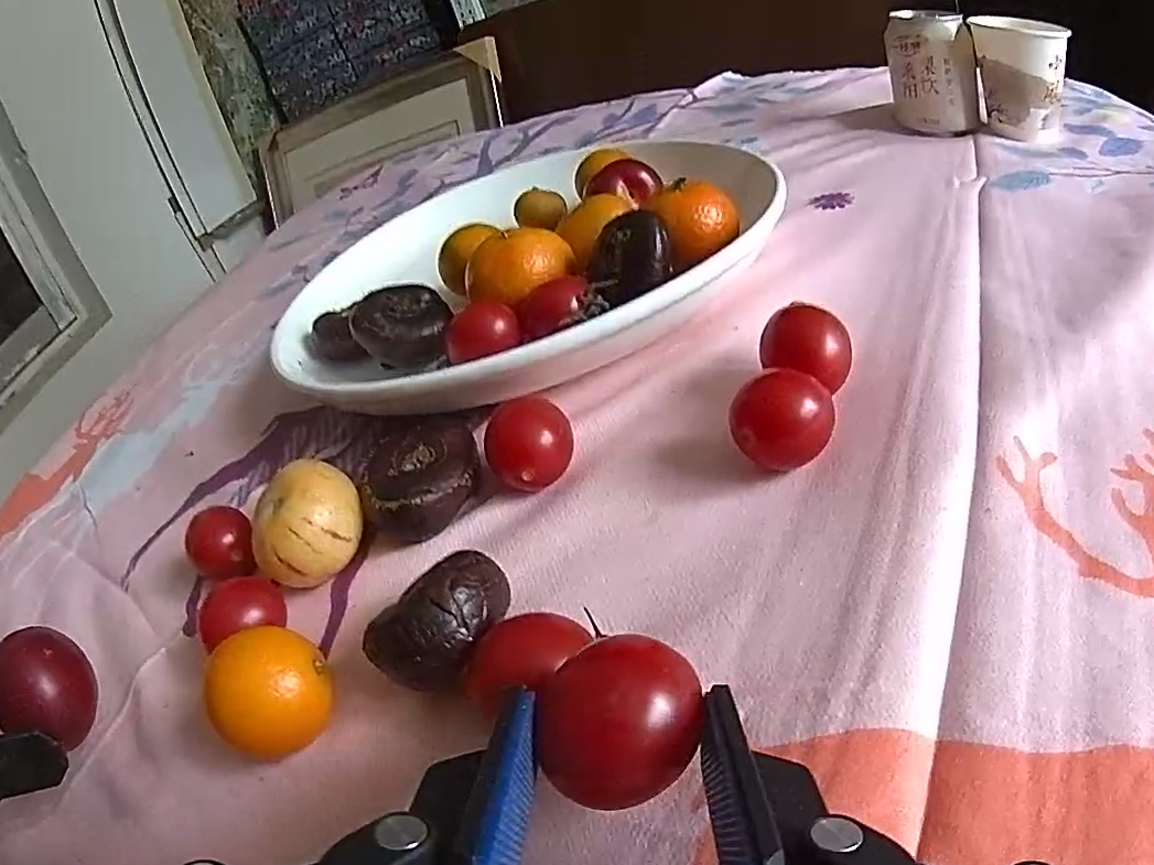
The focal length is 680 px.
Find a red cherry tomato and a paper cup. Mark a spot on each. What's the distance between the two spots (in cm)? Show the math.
Red cherry tomato: at (618, 716), depth ≈ 11.4 cm
Paper cup: at (1023, 55), depth ≈ 29.7 cm
Offset in the image plane ≈ 42.8 cm
Depth offset = 29.7 − 11.4 = 18.3 cm
Distance = √(offset in the image plane² + depth offset²) = √(42.8² + 18.3²) = 46.5 cm
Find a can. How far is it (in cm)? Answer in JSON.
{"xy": [931, 60], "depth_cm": 33.8}
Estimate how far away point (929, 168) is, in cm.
33.3
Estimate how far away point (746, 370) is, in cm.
23.2
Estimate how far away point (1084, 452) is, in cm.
16.6
